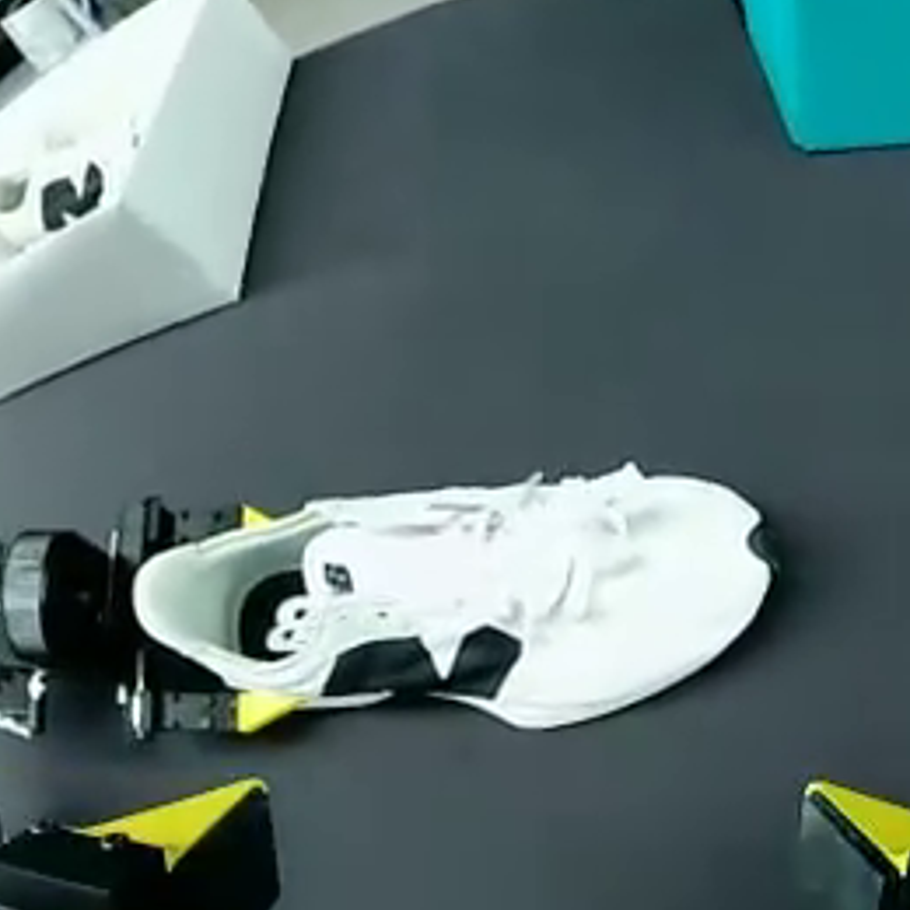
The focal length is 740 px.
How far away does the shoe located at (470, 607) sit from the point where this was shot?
Somewhere near 0.299m.
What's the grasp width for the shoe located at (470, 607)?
The shoe located at (470, 607): about 0.098m.
